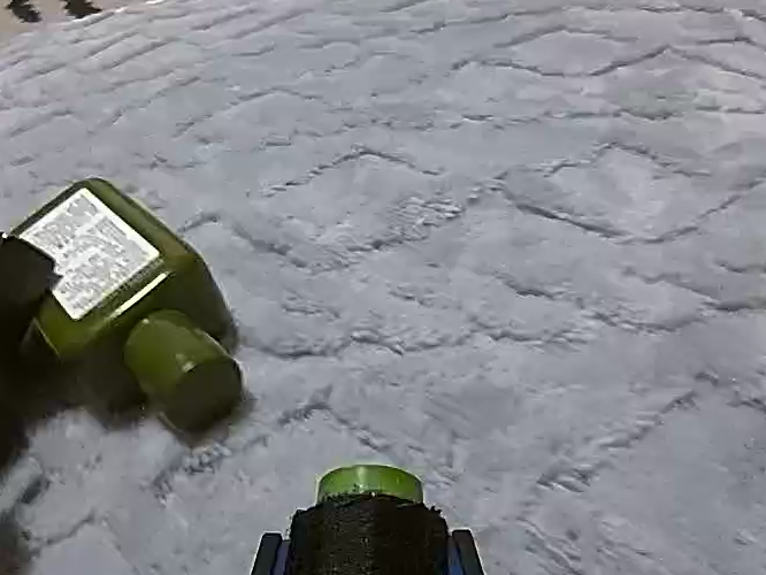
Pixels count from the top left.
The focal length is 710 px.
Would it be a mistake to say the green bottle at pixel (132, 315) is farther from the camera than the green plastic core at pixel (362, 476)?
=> no
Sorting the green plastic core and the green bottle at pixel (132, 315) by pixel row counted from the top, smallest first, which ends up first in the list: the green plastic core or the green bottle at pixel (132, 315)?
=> the green bottle
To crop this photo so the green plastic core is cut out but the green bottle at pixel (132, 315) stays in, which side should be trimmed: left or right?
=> right
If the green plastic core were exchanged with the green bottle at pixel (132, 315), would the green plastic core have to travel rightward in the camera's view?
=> no
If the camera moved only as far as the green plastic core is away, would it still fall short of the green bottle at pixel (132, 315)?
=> yes
